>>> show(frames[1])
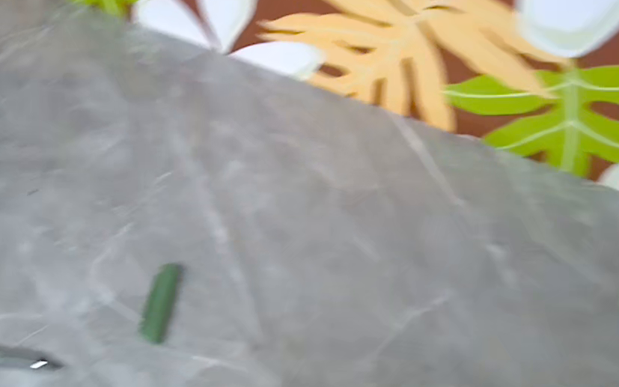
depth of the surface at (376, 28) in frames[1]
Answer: 482 millimeters
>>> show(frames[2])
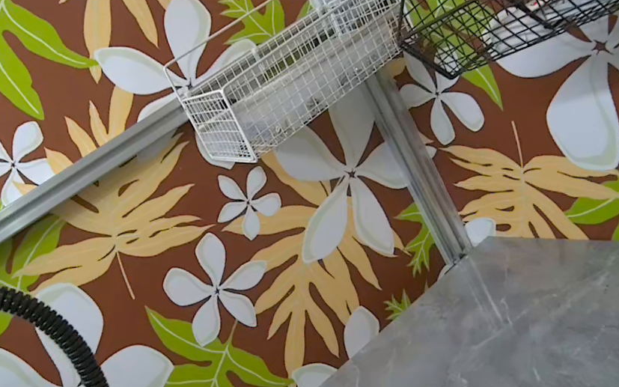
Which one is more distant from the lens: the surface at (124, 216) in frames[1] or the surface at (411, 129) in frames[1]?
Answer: The surface at (411, 129) in frames[1]
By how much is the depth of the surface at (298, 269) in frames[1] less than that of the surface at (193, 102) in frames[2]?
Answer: 258 millimeters
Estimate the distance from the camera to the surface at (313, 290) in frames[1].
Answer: 374 millimeters
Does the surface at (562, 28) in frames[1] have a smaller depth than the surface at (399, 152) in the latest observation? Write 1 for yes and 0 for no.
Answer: 1
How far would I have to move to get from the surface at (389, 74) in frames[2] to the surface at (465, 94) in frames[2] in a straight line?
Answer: 136 millimeters
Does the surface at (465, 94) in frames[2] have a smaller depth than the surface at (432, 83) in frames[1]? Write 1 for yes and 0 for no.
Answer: 0
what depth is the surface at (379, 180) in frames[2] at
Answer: 833 millimeters
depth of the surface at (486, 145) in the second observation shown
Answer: 727 millimeters
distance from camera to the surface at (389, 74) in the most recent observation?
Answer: 808 millimeters
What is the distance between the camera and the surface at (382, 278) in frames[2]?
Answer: 826 millimeters
